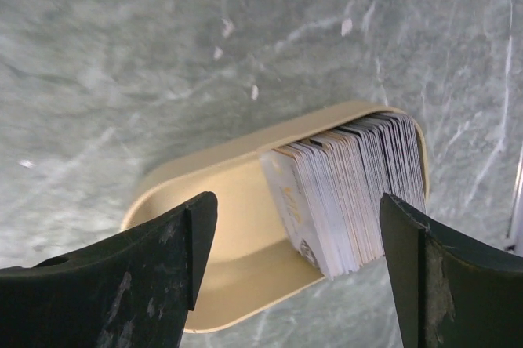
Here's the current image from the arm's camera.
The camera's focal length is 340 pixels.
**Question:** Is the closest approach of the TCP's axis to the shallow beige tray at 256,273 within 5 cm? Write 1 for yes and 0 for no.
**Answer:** 0

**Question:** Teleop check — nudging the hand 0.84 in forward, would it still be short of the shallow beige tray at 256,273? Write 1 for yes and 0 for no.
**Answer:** 0

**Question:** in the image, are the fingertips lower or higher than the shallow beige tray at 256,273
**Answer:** higher

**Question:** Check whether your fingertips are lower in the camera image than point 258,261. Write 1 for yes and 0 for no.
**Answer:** 0

